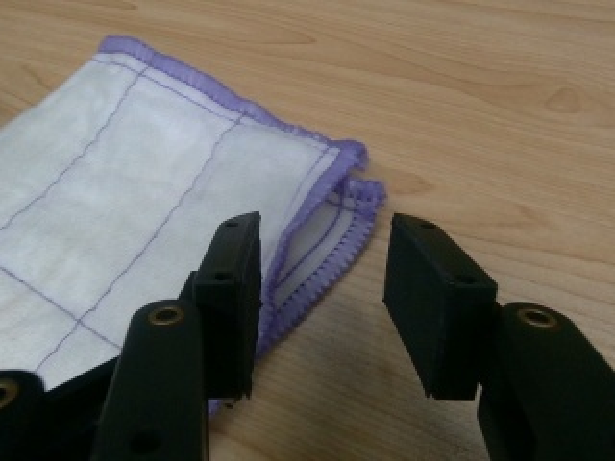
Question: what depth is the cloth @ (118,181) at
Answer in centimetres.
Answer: 14.0 centimeters

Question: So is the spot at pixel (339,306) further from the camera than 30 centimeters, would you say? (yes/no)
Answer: no

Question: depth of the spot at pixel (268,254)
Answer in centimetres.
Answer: 12.7 centimeters

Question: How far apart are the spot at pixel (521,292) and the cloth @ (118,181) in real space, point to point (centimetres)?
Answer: 13.3 centimeters

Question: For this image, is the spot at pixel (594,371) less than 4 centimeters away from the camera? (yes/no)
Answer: no

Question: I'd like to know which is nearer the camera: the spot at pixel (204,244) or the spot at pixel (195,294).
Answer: the spot at pixel (195,294)

